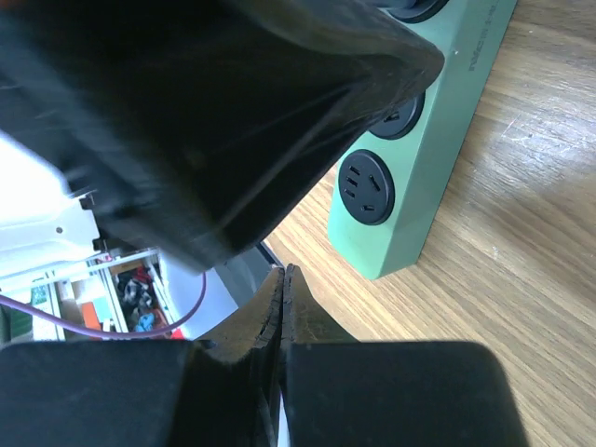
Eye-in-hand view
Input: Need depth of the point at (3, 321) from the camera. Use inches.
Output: roughly 98.6in
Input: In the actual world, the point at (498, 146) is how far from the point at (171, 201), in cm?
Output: roughly 13.0cm
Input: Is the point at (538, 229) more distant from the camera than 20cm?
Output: no
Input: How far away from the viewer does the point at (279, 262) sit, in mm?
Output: roughly 347mm
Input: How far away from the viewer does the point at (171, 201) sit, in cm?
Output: roughly 6.3cm
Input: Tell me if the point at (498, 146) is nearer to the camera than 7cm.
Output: no
